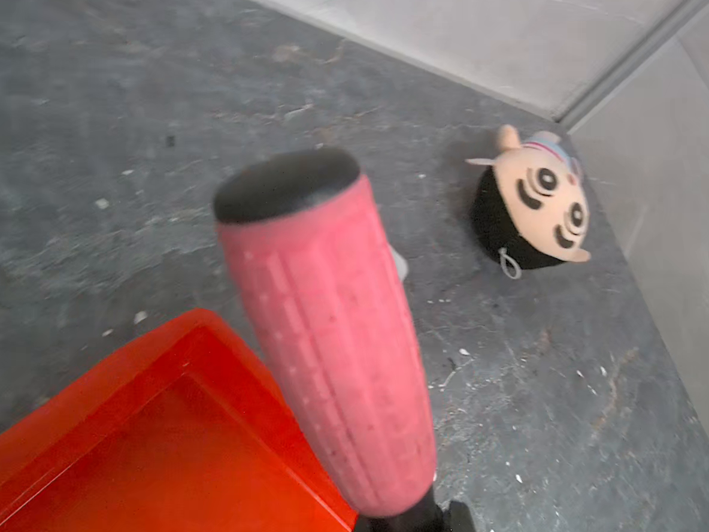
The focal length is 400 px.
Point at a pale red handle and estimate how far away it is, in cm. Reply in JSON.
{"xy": [300, 226], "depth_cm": 4.9}
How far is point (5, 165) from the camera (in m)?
0.218
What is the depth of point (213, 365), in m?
0.206
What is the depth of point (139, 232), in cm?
24.3
